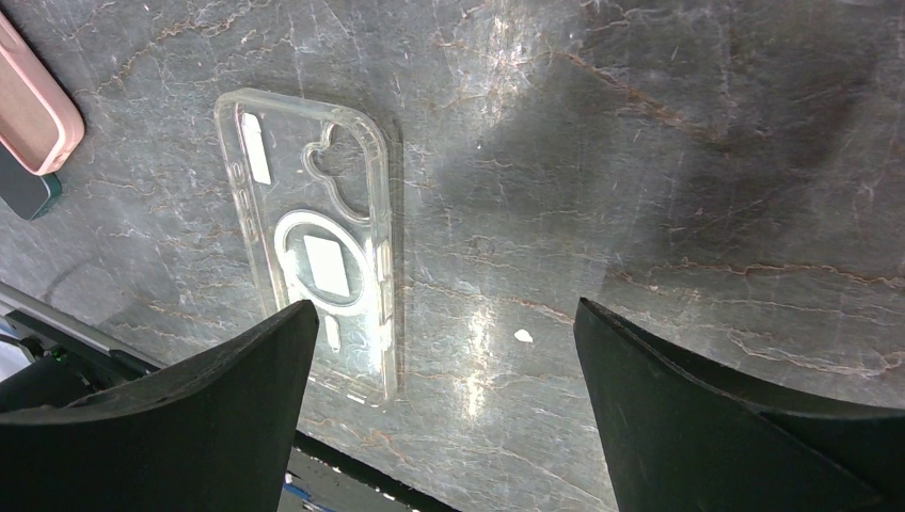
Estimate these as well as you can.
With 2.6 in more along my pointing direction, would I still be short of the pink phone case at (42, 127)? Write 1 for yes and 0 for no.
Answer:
1
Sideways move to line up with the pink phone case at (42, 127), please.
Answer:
It's 22.3 cm to the left.
